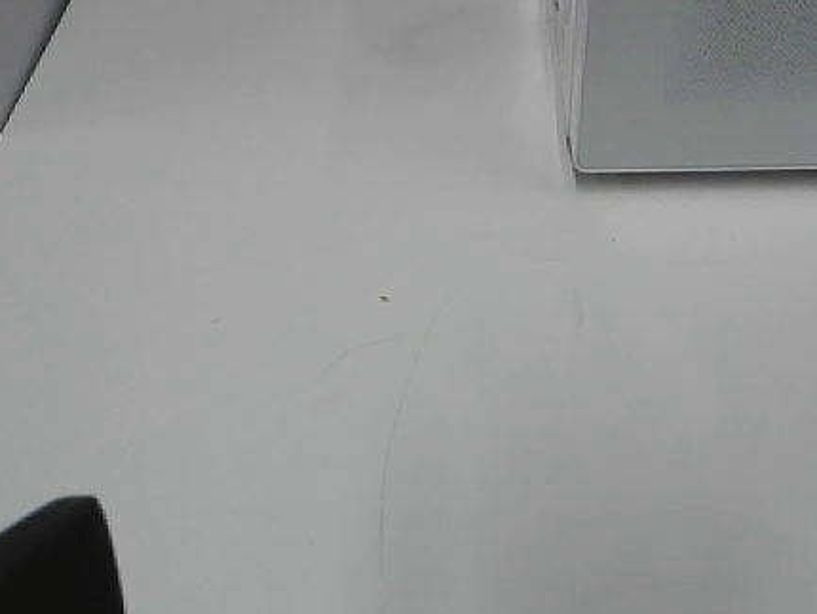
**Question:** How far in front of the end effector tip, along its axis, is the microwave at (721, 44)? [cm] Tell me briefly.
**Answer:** About 37.6 cm along the axis.

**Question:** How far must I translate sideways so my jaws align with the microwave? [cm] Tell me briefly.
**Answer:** Best guess: 11.5 cm to the right.

